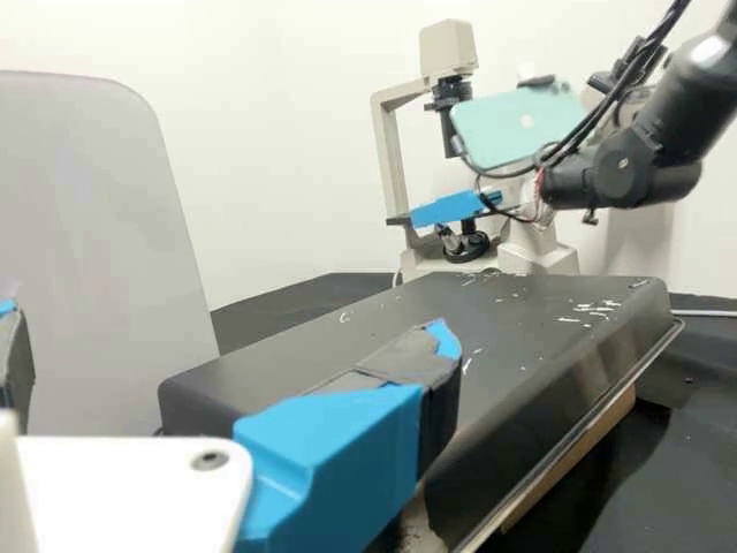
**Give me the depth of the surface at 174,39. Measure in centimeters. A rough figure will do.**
Roughly 112 cm.

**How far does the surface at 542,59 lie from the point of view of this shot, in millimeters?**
Maybe 832 mm.

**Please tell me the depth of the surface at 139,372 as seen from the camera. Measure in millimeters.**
It's roughly 407 mm from the lens.

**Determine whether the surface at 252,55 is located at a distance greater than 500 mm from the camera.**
Yes

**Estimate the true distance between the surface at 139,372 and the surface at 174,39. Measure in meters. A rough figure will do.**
Looks like 0.95 m.

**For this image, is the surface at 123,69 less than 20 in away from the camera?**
No

